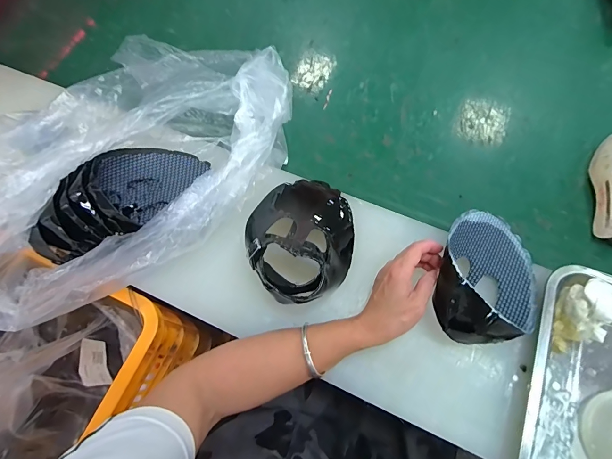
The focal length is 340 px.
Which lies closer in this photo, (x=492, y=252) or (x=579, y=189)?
(x=492, y=252)

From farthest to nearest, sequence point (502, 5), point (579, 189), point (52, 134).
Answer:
point (502, 5) > point (579, 189) > point (52, 134)

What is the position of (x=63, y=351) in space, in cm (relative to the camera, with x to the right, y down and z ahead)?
(-36.4, 18.3, 51.0)

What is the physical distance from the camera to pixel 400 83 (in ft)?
2.062

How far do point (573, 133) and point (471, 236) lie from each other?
1.079 feet

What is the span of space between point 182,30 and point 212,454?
0.751 meters

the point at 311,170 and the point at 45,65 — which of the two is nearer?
the point at 311,170

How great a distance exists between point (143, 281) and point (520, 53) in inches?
30.62

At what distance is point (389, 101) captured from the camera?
2.018 feet

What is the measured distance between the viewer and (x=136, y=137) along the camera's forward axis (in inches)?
20.95

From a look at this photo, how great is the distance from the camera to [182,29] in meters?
0.697

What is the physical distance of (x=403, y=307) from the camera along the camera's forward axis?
368 millimetres

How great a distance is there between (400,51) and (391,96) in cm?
12.2

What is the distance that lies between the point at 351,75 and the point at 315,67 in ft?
0.231

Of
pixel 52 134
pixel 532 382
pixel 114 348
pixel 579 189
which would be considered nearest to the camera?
pixel 532 382

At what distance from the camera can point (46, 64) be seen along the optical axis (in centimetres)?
83.1

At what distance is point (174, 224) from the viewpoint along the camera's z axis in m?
0.394

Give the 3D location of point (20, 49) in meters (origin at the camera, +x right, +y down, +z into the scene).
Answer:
(-0.654, -0.413, 0.780)

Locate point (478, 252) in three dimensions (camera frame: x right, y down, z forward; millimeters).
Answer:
(226, 31, 445)

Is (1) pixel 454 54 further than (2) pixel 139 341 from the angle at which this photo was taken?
Yes

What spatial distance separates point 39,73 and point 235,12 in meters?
0.505

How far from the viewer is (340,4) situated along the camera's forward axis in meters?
0.731

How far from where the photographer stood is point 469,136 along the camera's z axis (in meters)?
0.583
